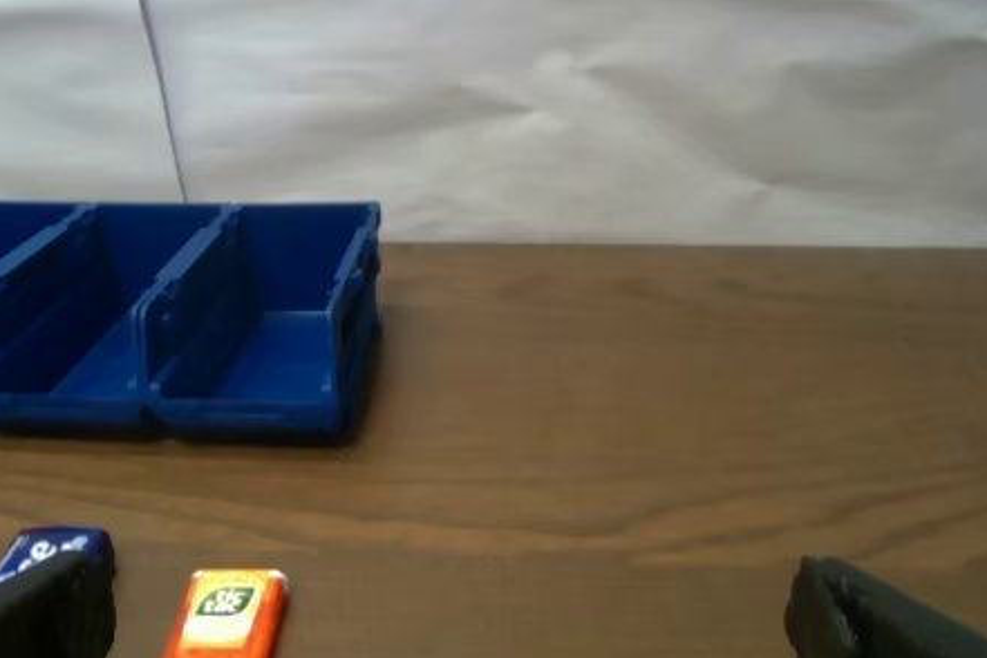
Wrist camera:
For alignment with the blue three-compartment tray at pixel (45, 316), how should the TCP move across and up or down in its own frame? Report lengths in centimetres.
Left 24.7 centimetres and down 11.9 centimetres.
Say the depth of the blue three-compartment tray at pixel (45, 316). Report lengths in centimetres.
Around 42.7 centimetres.
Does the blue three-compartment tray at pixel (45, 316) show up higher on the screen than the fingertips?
Yes.
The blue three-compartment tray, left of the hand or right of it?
Left.
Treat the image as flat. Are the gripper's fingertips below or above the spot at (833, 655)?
Above.
